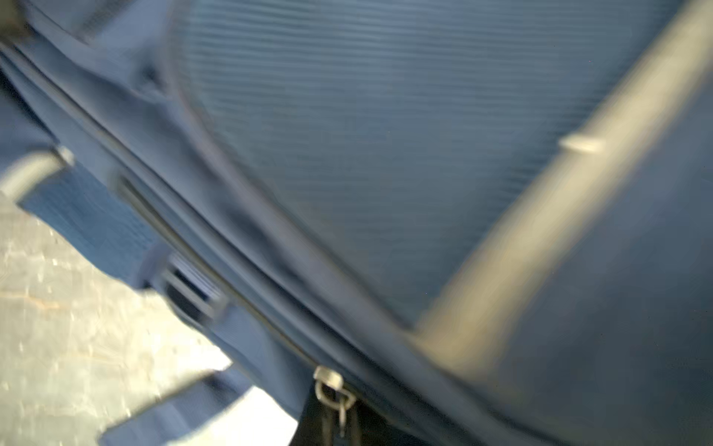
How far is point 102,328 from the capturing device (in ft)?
0.578

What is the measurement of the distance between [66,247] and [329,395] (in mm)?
236

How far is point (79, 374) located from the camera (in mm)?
174

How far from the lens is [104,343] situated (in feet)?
0.573

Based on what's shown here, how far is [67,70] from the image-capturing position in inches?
3.91

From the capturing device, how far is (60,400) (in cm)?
17.3

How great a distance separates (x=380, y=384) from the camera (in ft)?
0.274

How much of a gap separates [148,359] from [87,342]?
0.161 feet

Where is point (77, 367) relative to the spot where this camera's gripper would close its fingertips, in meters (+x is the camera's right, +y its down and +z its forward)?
(-0.185, 0.044, 0.080)

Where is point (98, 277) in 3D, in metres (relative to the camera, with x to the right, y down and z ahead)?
(-0.177, 0.037, 0.181)

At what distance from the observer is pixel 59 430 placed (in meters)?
0.170

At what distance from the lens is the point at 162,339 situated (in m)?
0.171

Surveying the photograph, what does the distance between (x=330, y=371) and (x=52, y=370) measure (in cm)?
23.1

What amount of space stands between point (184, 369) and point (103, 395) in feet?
0.200

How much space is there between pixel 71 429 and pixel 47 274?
0.104 m

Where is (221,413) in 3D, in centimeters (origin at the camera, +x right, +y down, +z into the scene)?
(-7.8, 11.5, 16.1)

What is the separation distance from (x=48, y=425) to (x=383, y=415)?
0.253 metres

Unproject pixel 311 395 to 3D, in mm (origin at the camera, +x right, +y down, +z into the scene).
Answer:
(-9, 45, 70)

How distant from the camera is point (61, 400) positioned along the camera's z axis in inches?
6.79
